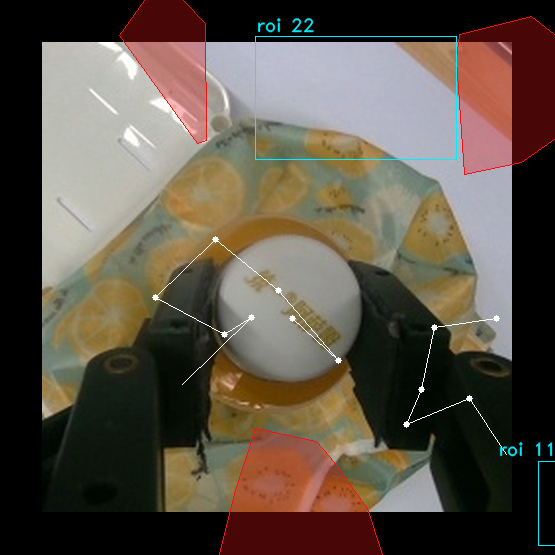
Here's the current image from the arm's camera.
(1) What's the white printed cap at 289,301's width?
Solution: ~0.031 metres
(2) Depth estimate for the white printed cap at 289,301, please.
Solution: ~0.091 metres
